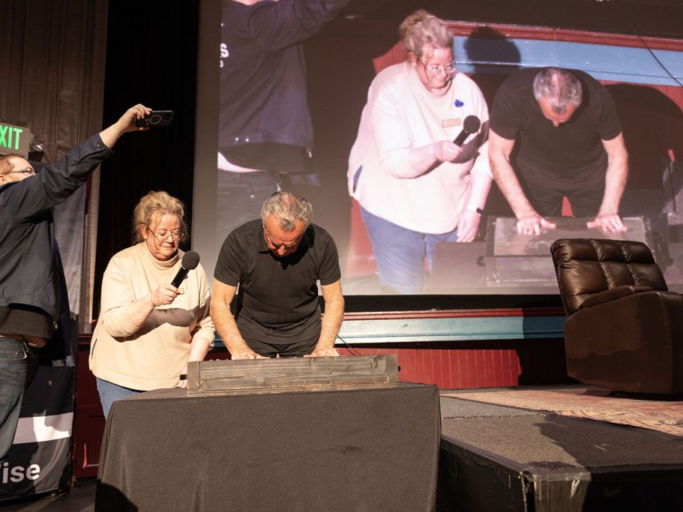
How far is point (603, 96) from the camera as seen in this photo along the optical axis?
428 centimetres

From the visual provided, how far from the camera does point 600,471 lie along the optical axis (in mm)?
1222

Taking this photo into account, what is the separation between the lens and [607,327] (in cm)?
310

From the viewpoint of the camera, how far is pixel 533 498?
3.90 ft

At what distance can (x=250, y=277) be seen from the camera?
202 cm

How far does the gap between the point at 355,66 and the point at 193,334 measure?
103 inches

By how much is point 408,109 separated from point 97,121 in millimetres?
2168

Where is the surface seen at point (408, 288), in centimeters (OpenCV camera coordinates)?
(48, 23, 376)

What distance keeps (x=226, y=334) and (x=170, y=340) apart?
0.68 ft

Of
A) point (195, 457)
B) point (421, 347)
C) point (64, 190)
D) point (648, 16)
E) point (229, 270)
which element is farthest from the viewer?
point (648, 16)

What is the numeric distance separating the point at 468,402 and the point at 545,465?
1.62 metres

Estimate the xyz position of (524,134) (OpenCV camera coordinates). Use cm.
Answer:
(141, -94, 412)

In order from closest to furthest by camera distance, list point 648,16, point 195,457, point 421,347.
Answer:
point 195,457 → point 421,347 → point 648,16

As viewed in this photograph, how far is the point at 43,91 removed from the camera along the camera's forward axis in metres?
3.40

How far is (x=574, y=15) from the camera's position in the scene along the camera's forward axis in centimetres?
436

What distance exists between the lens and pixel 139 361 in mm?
1809

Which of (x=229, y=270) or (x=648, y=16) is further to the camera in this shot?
(x=648, y=16)

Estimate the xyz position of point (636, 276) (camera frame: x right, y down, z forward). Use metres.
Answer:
(2.03, 0.14, 3.67)

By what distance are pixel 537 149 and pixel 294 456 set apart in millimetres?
3523

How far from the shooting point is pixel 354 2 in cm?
407

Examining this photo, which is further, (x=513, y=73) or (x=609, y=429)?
(x=513, y=73)

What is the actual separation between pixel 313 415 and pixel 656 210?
3908 millimetres

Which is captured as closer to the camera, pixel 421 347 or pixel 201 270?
pixel 201 270
